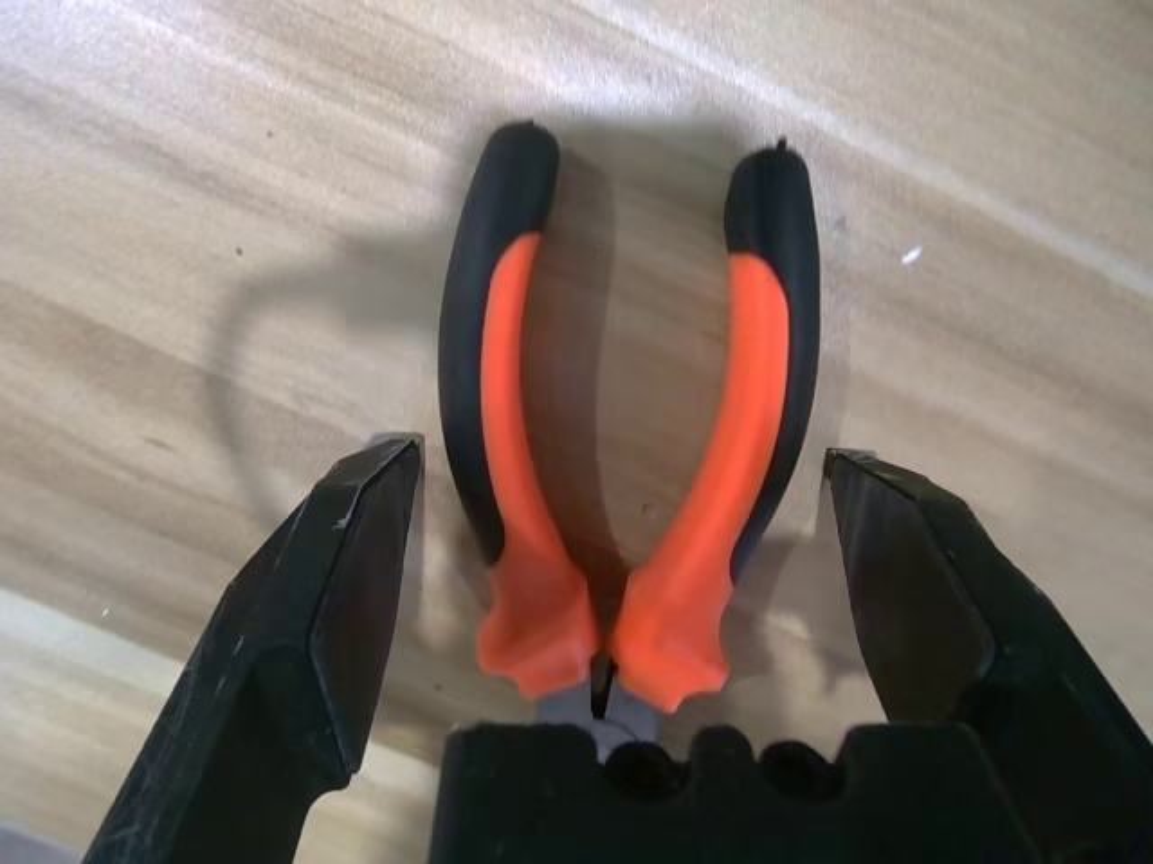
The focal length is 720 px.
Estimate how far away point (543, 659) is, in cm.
11.3
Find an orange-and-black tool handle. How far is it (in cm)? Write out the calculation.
Pixel: (537, 630)
Edges: (488, 144), (532, 696)
Size in pixels = √((532 − 488)² + (696 − 144)²) = 554 px
Actual size ≈ 8.7 cm
Depth = focal length × actual size / size in pixels = 720 × 8.7 / 554 = 11.3 cm
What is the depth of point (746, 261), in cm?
10.6
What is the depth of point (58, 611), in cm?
13.5
